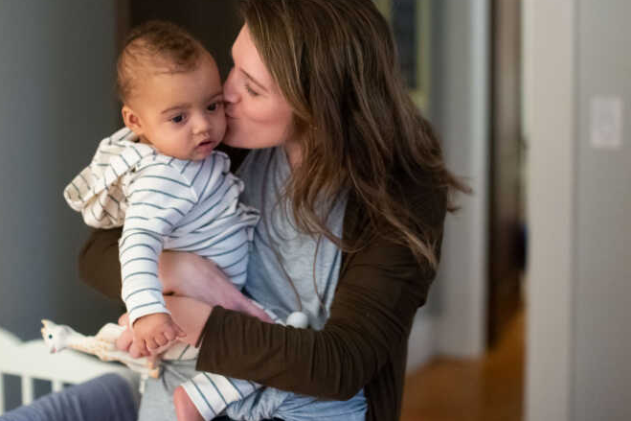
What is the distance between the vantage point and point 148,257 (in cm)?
112

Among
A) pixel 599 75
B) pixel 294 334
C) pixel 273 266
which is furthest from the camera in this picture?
pixel 599 75

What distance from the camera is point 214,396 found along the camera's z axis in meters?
1.19

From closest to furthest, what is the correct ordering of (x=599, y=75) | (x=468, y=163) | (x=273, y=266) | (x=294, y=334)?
1. (x=294, y=334)
2. (x=273, y=266)
3. (x=599, y=75)
4. (x=468, y=163)

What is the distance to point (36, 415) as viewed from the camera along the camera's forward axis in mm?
1374

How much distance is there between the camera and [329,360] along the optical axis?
1115mm

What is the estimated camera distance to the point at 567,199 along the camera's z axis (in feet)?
8.45

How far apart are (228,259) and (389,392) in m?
0.31

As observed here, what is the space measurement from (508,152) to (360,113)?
11.8ft

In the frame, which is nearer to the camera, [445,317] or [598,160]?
[598,160]

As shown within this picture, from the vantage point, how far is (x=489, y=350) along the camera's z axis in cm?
442

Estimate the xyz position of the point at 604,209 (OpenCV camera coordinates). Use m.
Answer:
(0.86, 0.00, 2.55)

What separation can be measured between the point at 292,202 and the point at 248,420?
0.32m

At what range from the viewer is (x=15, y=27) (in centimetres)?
131

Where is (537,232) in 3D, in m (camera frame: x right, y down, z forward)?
(0.68, 0.07, 2.62)

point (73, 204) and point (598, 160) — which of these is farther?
point (598, 160)

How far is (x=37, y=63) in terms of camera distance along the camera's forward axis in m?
1.37

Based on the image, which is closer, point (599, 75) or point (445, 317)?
point (599, 75)

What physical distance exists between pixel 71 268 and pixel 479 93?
3.08 metres

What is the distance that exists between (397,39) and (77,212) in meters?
2.75

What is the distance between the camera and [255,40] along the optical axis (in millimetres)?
1212

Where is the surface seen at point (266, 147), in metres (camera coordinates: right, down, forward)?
(-0.08, -0.10, 1.33)

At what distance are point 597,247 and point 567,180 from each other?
0.22 metres
